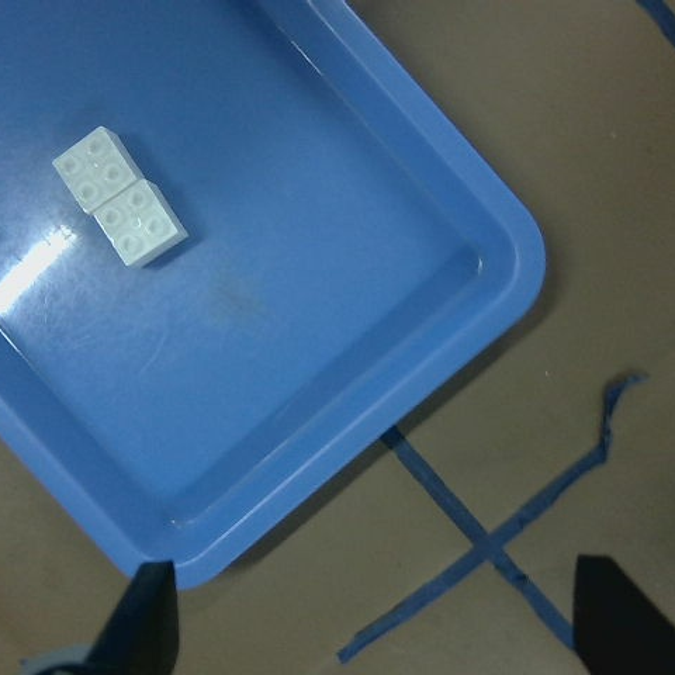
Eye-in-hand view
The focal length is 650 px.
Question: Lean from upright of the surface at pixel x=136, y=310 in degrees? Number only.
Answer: 90

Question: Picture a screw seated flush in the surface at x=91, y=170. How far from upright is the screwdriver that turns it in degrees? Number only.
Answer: 1

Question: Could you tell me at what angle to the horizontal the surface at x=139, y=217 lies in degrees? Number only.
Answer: 1

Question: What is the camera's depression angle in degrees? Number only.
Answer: 85

